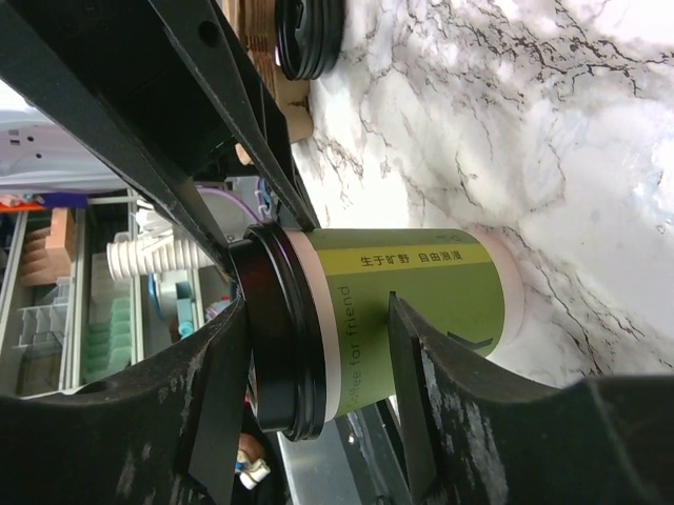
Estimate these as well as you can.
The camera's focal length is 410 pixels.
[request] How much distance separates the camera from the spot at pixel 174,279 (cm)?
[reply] 247.9 centimetres
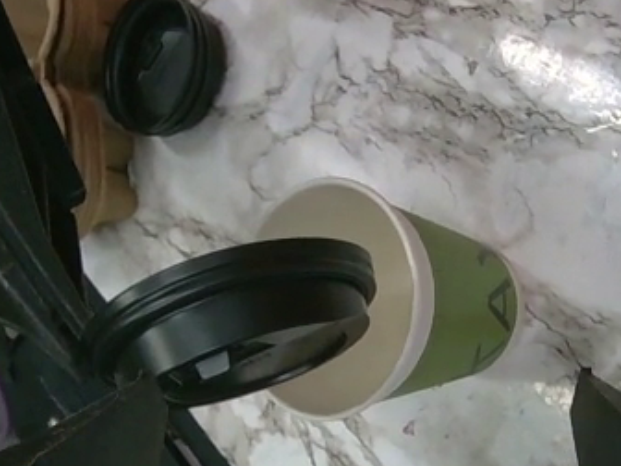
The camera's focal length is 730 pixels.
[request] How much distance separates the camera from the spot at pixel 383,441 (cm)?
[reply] 37.3 centimetres
